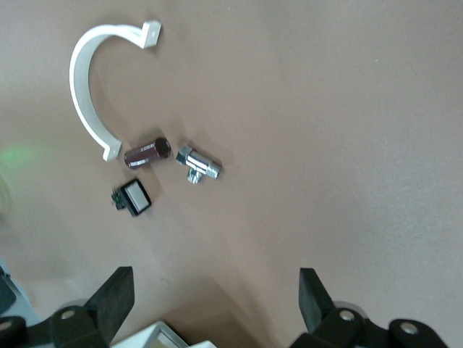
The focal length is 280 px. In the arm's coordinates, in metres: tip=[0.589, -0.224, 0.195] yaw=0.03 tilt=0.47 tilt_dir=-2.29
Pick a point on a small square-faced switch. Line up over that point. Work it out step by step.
Small square-faced switch: pixel (132, 198)
Where the gripper would land: (279, 162)
Gap right in the image ≈ -0.209 m
Gap up in the image ≈ -0.072 m
Image right, in the arm's axes = (cos(yaw), sin(yaw)) = (cos(0.03), sin(0.03)) = (1.000, 0.030)
Image up, in the arm's axes = (-sin(yaw), cos(yaw)) = (-0.030, 1.000)
Move = gap right × image right + gap up × image up = -0.209 × (1.000, 0.030) + (-0.072) × (-0.030, 1.000) = (-0.207, -0.078) m
New position = tip + move = (0.589, -0.224) + (-0.207, -0.078) = (0.382, -0.302) m
Length of the move = √((-0.207)² + (-0.078)²) = 0.221 m
Lined up before the move (within 0.02 m)? 0.221 ≥ 0.02, so no
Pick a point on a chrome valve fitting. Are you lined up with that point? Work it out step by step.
Chrome valve fitting: pixel (197, 164)
Where the gripper would land: (279, 162)
Gap right in the image ≈ -0.099 m
Gap up in the image ≈ -0.006 m
Image right, in the arm's axes = (cos(yaw), sin(yaw)) = (cos(0.03), sin(0.03)) = (1.000, 0.030)
Image up, in the arm's axes = (-sin(yaw), cos(yaw)) = (-0.030, 1.000)
Move = gap right × image right + gap up × image up = -0.099 × (1.000, 0.030) + (-0.006) × (-0.030, 1.000) = (-0.099, -0.009) m
New position = tip + move = (0.589, -0.224) + (-0.099, -0.009) = (0.490, -0.233) m
Length of the move = √((-0.099)² + (-0.009)²) = 0.099 m
Lined up (within 0.02 m)? 0.099 ≥ 0.02, so no
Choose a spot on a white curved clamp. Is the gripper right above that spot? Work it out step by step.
White curved clamp: pixel (81, 91)
Where the gripper would land: (279, 162)
Gap right in the image ≈ -0.273 m
Gap up in the image ≈ 0.076 m
Image right, in the arm's axes = (cos(yaw), sin(yaw)) = (cos(0.03), sin(0.03)) = (1.000, 0.030)
Image up, in the arm's axes = (-sin(yaw), cos(yaw)) = (-0.030, 1.000)
Move = gap right × image right + gap up × image up = -0.273 × (1.000, 0.030) + 0.076 × (-0.030, 1.000) = (-0.275, 0.068) m
New position = tip + move = (0.589, -0.224) + (-0.275, 0.068) = (0.314, -0.156) m
Length of the move = √((-0.275)² + 0.068²) = 0.283 m
Lined up (within 0.02 m)? 0.283 ≥ 0.02, so no
